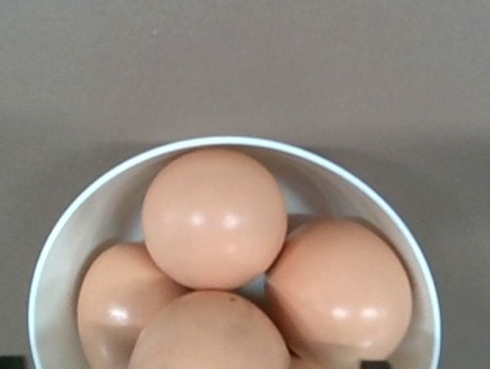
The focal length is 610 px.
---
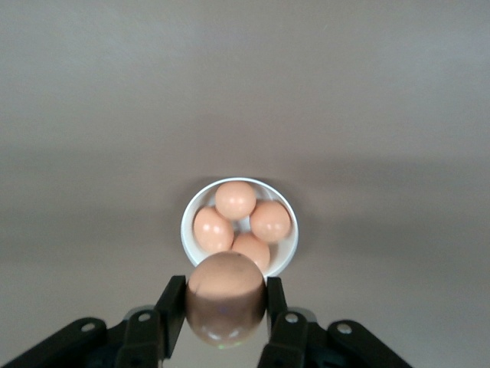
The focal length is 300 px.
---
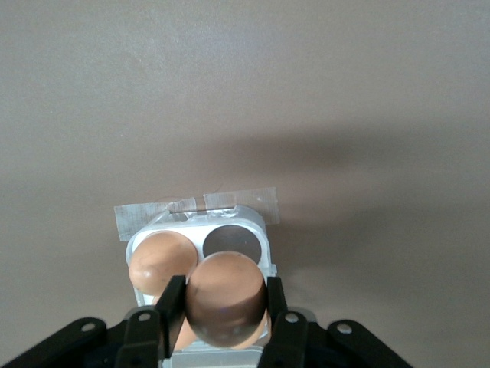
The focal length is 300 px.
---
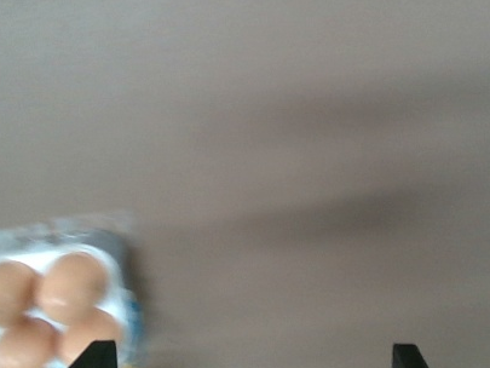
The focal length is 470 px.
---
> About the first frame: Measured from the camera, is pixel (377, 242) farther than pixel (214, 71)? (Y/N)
N
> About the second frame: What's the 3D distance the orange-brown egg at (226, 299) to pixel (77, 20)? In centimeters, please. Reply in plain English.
It's about 31 cm.
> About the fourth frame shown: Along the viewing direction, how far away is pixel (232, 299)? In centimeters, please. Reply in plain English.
I'd say 38 cm.
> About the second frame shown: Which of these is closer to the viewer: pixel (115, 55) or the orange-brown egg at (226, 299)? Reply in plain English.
I'd say the orange-brown egg at (226, 299).
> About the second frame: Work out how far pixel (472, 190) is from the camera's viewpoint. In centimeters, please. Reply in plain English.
I'd estimate 33 cm.
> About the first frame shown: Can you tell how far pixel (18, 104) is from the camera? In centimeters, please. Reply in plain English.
Roughly 21 cm from the viewpoint.
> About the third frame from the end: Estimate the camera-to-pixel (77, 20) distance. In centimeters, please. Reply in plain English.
29 cm from the camera.
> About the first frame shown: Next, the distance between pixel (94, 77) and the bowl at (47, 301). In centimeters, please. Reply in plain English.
Just about 7 cm.
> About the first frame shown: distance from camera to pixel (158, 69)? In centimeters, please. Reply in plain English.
Approximately 20 cm.
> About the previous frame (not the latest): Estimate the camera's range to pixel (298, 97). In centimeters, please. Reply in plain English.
I'd say 21 cm.
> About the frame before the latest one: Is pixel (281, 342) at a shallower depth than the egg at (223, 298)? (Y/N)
Y
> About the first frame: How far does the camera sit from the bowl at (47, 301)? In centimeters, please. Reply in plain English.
18 cm from the camera.
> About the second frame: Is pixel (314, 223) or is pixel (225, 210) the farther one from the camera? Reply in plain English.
I think pixel (314, 223).
